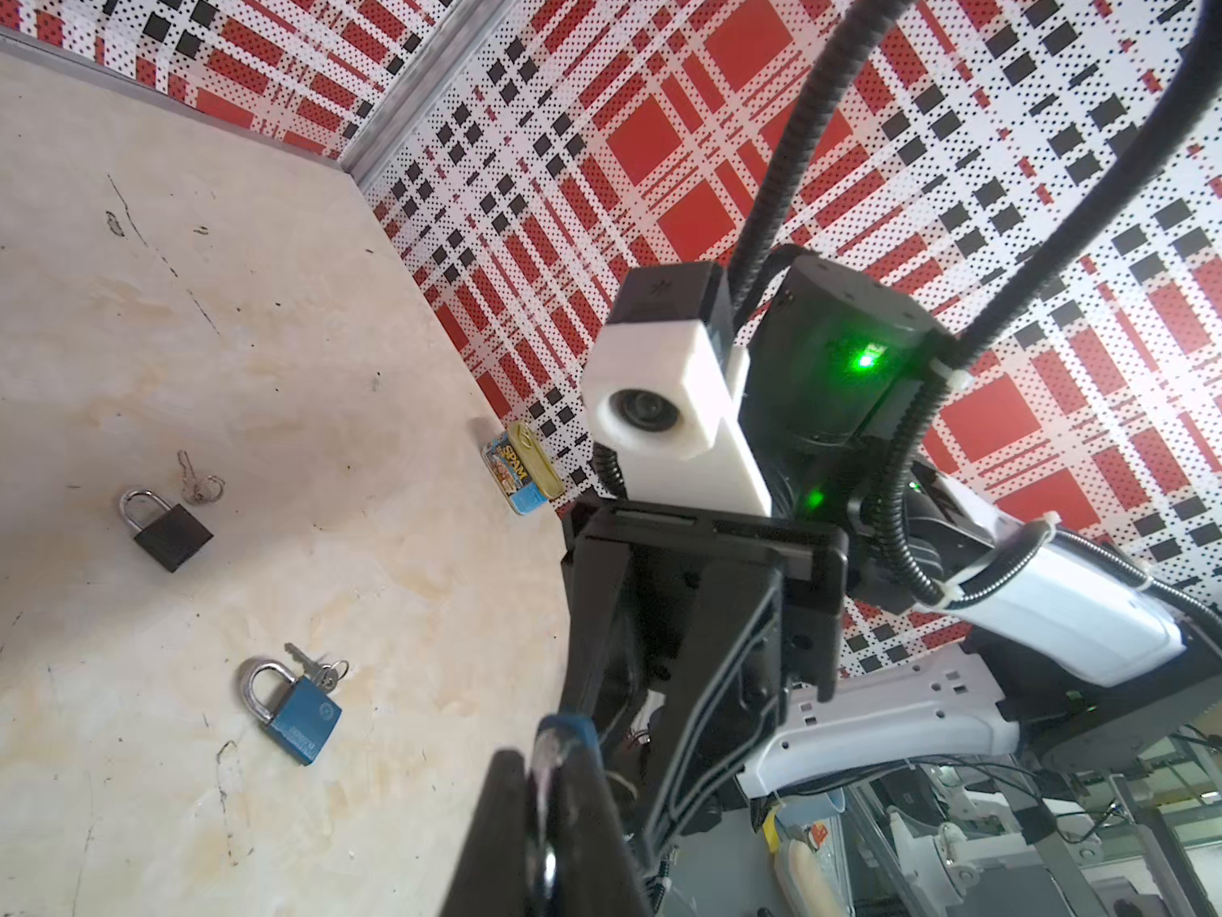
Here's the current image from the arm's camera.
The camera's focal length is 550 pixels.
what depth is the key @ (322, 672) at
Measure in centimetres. Roughly 36.9 centimetres
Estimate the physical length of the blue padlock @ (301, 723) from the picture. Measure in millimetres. Roughly 64 millimetres
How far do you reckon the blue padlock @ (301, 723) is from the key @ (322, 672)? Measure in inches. Roughly 1.6 inches
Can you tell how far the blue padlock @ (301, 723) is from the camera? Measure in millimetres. Roughly 333 millimetres
